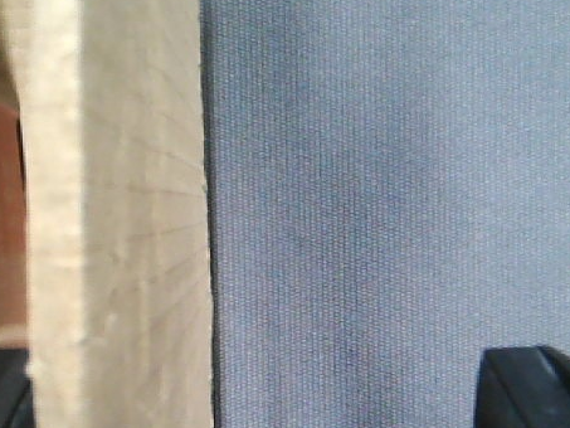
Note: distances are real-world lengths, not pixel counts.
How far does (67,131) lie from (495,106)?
0.211 metres

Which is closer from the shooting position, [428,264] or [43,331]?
[43,331]

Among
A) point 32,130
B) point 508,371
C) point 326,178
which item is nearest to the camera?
point 32,130

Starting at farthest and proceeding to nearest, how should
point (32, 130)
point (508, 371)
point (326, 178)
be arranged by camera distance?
point (326, 178) > point (508, 371) > point (32, 130)

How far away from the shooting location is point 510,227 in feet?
0.800

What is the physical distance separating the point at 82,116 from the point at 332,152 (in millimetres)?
182

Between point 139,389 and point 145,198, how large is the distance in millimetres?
28

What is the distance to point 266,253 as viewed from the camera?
0.259 metres

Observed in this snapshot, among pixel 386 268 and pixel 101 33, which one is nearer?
pixel 101 33

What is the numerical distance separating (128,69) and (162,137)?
2.7cm

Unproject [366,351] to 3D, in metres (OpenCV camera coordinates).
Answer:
(0.034, 0.057, 0.256)

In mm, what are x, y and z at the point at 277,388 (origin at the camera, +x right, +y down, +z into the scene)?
(-3, 73, 259)

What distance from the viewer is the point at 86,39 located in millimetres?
64

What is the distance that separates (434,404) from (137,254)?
0.668 ft

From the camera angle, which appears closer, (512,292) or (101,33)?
(101,33)

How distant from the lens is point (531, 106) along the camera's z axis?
0.806ft

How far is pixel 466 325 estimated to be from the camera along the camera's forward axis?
25.6 centimetres

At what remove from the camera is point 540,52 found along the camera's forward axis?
0.245m

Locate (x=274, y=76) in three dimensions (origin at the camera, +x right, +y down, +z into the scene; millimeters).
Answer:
(-4, -56, 253)

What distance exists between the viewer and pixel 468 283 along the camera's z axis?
9.75 inches

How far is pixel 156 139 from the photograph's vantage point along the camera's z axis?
0.336 ft

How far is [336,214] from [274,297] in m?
0.047

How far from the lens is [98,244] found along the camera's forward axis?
6.6cm
